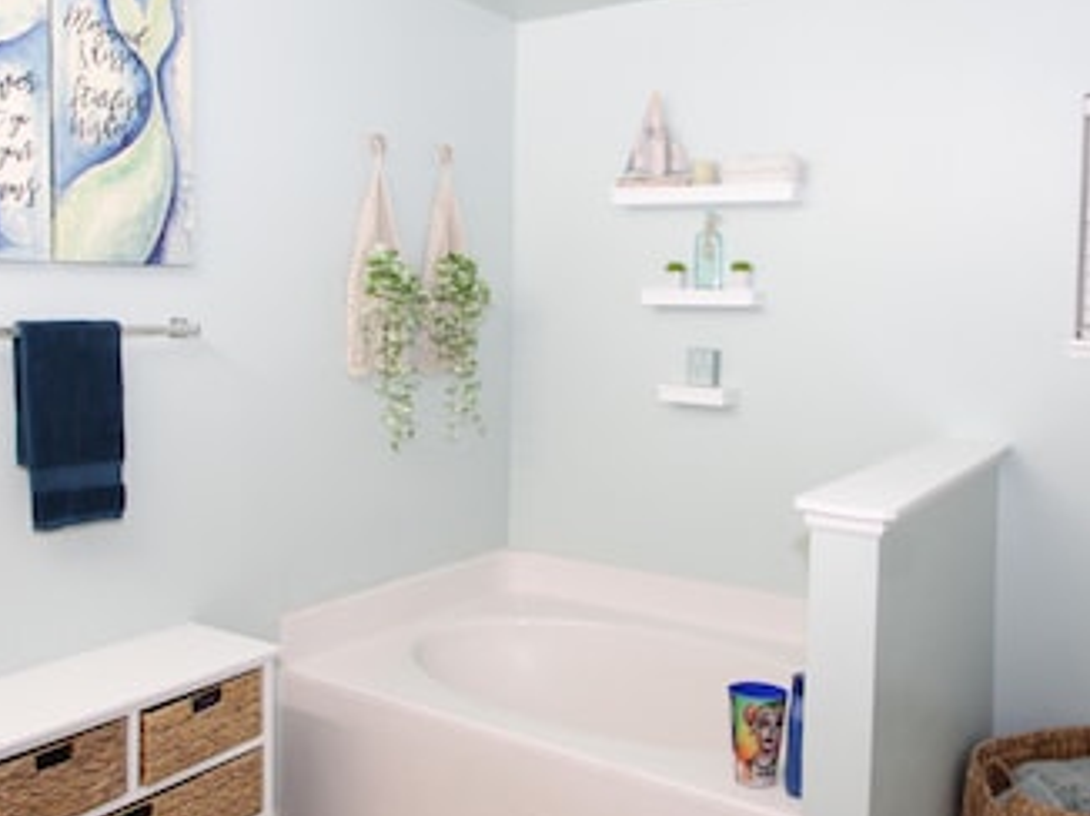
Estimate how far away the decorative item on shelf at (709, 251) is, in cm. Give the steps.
Edges: (709, 211), (709, 290)
Actual size ≈ 23.0 cm
Apparent size = 290 − 211 = 79 px
Focal length ≈ 1120 px
Distance = focal length × actual size ÷ apparent size = 1120 × 23.0 ÷ 79 = 326.1 cm
